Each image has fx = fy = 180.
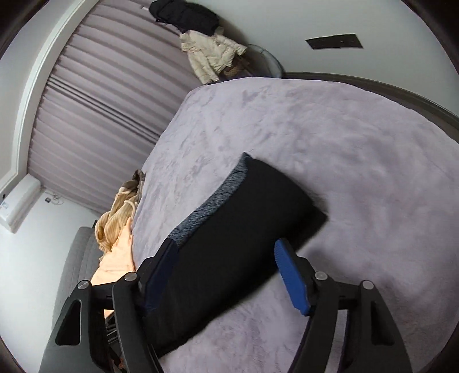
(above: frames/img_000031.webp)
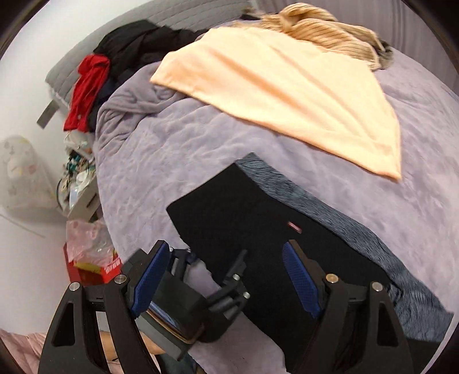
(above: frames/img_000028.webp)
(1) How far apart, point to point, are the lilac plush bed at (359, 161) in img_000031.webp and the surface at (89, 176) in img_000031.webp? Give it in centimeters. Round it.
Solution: Around 245 centimeters.
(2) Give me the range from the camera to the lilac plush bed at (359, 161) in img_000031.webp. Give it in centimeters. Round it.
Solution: Around 13 centimeters.
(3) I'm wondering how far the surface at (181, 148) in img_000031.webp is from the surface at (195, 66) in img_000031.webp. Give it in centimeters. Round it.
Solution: Around 147 centimeters.
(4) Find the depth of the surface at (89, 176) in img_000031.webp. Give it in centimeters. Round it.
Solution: Around 174 centimeters.
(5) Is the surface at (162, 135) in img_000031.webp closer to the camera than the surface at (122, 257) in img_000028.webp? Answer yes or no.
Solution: No.
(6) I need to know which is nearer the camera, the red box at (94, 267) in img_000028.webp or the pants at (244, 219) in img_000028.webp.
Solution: The pants.
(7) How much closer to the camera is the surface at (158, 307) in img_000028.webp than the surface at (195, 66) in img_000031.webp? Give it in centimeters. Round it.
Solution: 132 centimeters.
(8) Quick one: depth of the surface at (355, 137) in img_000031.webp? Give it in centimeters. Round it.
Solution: Around 13 centimeters.
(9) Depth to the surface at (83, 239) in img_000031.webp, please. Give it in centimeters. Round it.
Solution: Around 152 centimeters.
